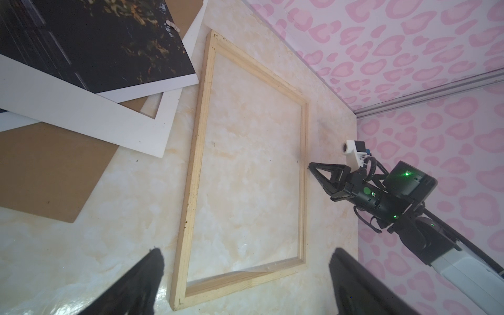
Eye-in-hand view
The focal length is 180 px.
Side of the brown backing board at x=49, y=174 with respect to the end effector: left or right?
left
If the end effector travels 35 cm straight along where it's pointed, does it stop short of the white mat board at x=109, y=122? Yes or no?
no
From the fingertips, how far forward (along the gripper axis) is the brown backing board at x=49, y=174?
around 4.2 in
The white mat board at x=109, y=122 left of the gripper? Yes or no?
yes
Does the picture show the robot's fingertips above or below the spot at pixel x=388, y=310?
above
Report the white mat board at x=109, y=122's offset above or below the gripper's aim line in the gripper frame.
0.9 in up
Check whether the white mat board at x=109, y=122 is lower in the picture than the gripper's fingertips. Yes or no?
no
